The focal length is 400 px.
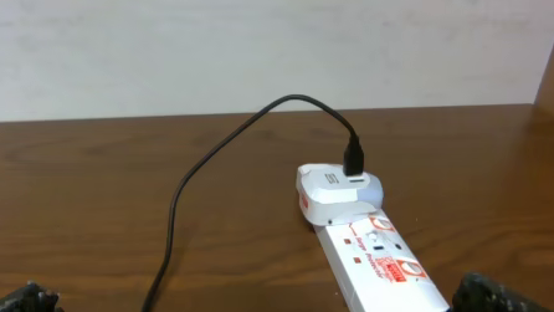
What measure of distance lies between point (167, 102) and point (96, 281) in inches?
13.48

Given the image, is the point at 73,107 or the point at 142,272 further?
the point at 73,107

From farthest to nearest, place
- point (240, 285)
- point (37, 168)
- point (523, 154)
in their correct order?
point (523, 154) → point (37, 168) → point (240, 285)

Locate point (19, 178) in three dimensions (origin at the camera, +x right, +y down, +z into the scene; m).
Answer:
(-0.297, 0.025, 0.437)

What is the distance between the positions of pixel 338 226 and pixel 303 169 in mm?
70

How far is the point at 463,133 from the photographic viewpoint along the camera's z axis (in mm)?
603

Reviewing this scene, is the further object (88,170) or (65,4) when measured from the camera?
(65,4)

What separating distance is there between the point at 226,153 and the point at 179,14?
205 mm

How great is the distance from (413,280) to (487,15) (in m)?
0.495

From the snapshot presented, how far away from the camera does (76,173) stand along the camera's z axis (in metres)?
0.454

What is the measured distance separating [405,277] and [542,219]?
21.4 centimetres

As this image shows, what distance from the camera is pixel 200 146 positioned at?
0.531m

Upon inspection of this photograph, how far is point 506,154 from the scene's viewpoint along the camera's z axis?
55.3cm

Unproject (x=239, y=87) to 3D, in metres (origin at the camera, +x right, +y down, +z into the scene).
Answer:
(-0.059, -0.103, 0.613)

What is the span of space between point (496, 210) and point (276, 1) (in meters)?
0.375

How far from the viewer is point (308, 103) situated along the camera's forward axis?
2.140ft

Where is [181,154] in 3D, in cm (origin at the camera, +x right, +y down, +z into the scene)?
(-12.2, -0.1, 50.8)

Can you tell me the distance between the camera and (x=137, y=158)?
1.614ft

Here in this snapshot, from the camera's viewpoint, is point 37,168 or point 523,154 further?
point 523,154

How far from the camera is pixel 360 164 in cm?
36.4

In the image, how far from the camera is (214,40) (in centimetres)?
57.2

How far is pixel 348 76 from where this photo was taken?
0.639 m

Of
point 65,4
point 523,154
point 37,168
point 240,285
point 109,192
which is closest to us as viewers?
point 240,285
